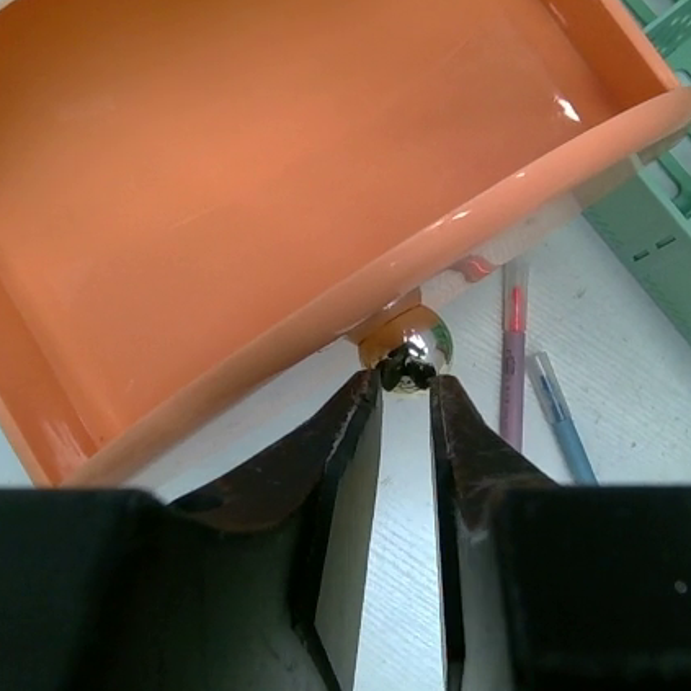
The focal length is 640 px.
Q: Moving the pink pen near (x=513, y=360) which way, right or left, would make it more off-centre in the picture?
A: right
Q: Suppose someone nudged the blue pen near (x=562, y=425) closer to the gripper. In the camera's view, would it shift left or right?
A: left
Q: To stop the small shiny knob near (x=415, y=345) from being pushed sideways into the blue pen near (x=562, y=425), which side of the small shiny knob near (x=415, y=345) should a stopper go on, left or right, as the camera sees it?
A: right
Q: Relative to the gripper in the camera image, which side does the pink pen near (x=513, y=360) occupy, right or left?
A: right
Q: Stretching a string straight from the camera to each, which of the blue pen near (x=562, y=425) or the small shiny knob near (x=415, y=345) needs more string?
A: the blue pen
